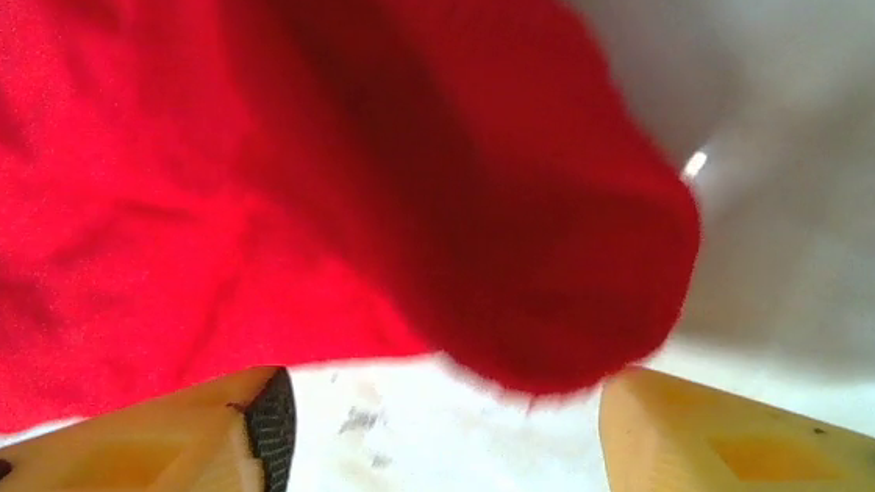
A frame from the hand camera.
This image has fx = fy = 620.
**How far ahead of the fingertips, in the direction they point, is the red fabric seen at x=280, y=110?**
16 millimeters

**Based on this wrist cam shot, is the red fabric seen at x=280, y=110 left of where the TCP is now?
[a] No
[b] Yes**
b

